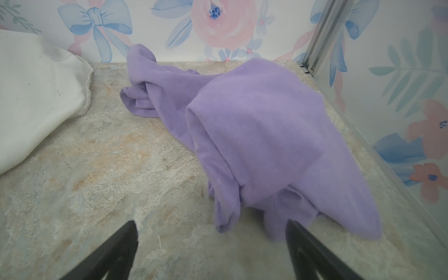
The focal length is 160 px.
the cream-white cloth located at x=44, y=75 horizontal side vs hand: Left
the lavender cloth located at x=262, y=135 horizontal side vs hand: Right
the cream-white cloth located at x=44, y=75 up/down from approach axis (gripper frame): Up by 6.1 centimeters
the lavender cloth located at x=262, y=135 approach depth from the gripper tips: 3.7 centimeters
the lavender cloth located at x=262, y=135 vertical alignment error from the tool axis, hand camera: Up by 4.0 centimeters
